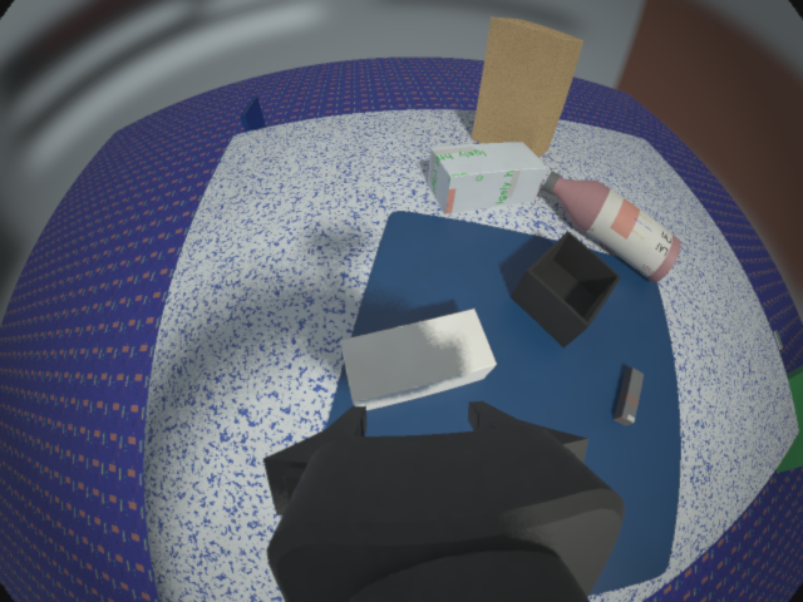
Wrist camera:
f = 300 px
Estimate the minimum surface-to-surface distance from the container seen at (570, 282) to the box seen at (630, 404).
7.2 cm
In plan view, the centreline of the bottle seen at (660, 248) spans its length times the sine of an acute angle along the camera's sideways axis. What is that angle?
52 degrees
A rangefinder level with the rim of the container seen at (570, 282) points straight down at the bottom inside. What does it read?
4.5 cm
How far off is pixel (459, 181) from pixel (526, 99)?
18.5 cm
